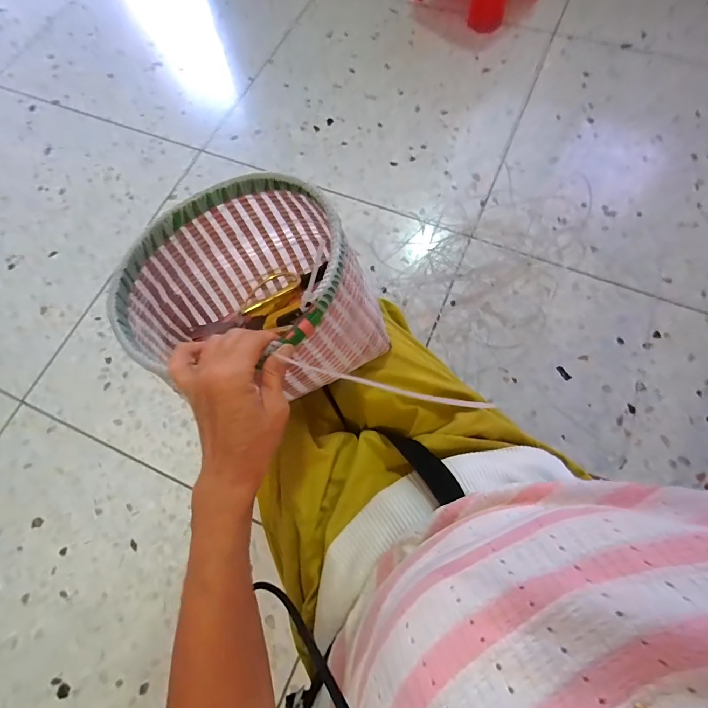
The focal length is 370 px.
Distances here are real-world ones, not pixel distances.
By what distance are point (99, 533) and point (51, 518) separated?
126 millimetres

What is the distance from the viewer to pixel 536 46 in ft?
4.245

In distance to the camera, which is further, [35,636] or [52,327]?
[52,327]

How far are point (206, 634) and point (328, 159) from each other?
1195 mm

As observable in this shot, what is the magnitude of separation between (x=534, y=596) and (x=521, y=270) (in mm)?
914

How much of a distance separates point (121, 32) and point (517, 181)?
155.6cm

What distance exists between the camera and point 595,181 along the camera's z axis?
3.386 ft

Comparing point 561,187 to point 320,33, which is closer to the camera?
point 561,187

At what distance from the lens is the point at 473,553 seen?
0.236 metres

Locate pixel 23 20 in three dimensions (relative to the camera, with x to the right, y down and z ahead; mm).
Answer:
(-1282, -1292, 1419)

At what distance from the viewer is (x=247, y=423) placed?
10.58 inches

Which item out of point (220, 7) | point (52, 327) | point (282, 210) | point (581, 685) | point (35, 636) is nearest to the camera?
point (581, 685)

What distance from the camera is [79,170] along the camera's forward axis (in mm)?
1167

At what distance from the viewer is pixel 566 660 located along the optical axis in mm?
178

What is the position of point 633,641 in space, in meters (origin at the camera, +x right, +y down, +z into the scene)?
(0.128, 0.132, 0.168)

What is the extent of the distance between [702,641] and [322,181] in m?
1.157

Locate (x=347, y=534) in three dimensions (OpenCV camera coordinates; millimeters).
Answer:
(-7, 187, 379)

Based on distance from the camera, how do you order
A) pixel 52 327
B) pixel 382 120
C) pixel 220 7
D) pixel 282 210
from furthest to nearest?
1. pixel 220 7
2. pixel 382 120
3. pixel 52 327
4. pixel 282 210

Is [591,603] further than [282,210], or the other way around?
[282,210]

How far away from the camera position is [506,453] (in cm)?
40.7

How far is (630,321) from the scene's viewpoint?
0.915 metres

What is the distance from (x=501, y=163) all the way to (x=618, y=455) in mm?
857

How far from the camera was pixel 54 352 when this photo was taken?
0.952 meters
